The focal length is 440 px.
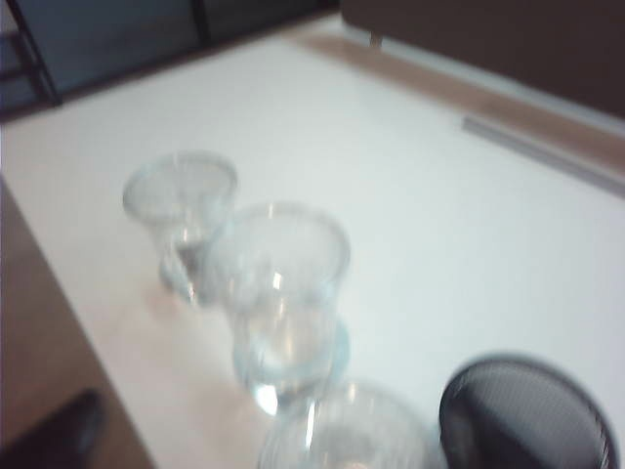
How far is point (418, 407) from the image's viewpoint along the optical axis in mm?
355

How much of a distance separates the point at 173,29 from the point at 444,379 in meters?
3.04

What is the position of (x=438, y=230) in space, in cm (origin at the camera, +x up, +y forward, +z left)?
(0.3, 51.0, -13.9)

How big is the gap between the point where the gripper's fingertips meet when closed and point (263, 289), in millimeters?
164

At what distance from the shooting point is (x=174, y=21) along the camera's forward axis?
283.2cm

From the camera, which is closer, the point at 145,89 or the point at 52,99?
the point at 145,89

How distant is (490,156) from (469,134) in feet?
0.21

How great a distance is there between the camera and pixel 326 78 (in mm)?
838

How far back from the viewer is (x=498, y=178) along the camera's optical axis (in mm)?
578

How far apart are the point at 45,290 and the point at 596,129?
74.9 centimetres

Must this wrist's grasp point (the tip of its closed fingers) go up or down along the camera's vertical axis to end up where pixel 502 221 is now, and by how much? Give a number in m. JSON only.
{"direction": "up", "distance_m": 0.051}

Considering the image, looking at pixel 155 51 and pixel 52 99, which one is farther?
pixel 155 51

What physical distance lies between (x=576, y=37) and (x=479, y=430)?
694mm

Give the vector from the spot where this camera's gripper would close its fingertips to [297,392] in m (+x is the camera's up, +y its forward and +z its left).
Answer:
(-0.083, 0.240, 0.007)

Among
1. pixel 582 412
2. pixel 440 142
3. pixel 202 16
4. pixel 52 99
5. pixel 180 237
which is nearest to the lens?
pixel 582 412

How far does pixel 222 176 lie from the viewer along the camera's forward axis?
15.19 inches

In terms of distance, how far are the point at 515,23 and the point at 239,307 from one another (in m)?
0.65

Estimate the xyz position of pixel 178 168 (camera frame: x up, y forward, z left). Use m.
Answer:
(0.058, 0.397, 0.125)

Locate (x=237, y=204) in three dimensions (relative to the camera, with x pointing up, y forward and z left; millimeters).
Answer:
(36, 564, 102)

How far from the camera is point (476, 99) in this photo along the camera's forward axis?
742 mm

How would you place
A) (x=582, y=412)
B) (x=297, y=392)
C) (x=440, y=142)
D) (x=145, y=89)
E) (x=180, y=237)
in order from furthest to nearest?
(x=145, y=89)
(x=440, y=142)
(x=180, y=237)
(x=297, y=392)
(x=582, y=412)

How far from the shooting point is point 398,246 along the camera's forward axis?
49.2 cm

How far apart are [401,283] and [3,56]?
2419 mm

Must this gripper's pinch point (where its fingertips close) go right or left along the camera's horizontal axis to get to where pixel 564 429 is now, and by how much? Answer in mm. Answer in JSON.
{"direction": "right", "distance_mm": 148}

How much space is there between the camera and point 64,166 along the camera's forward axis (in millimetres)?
651

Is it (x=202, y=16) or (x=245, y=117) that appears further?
(x=202, y=16)

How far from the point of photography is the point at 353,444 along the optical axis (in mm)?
235
